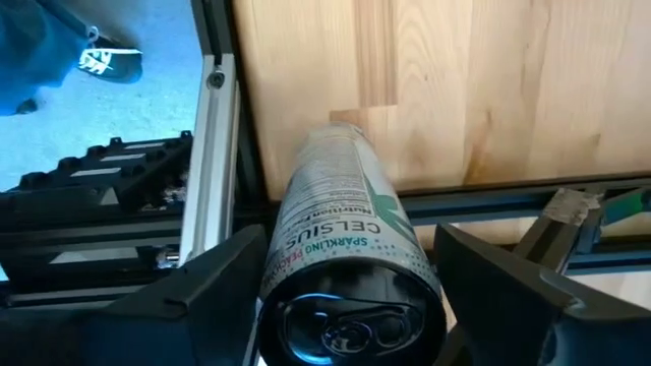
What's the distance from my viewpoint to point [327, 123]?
22.6 centimeters
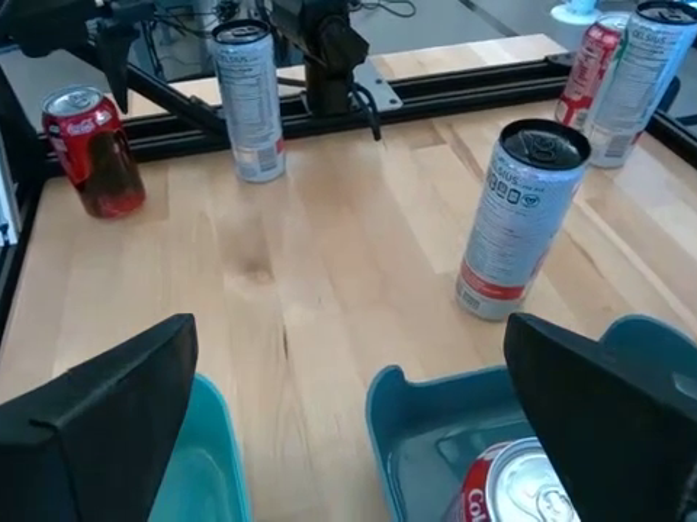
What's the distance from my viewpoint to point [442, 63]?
72.8 centimeters
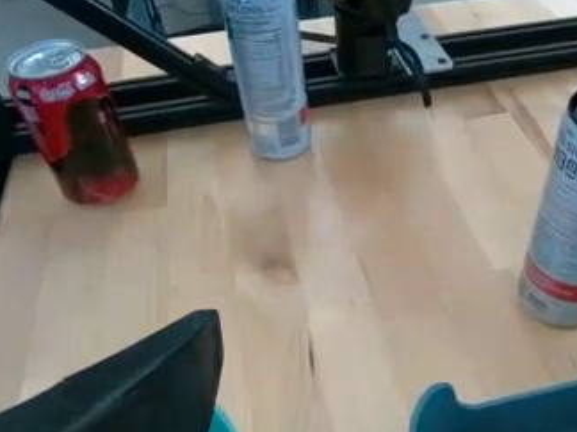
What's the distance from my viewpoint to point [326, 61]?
61.8 centimeters
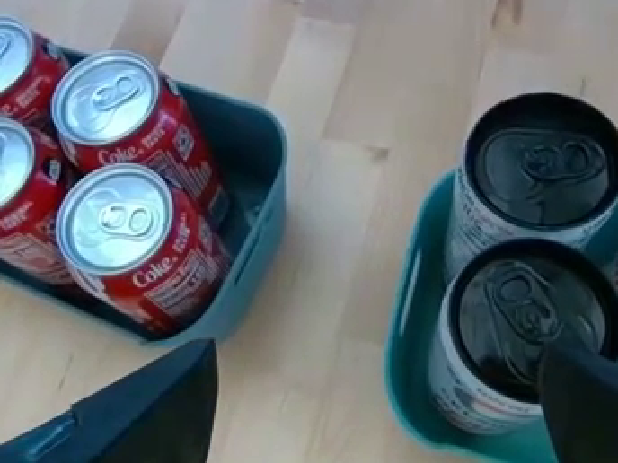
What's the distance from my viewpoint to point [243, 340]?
35.8 centimeters
